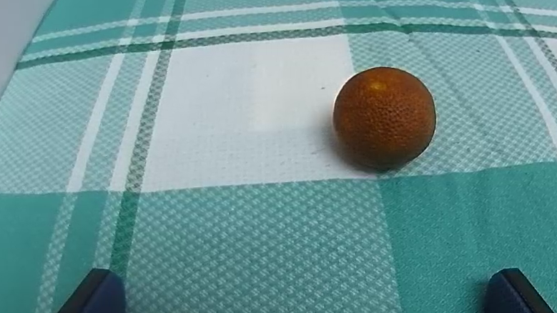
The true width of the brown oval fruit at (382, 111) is 3.1 cm.
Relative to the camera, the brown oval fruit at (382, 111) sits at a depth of 12.5 cm.
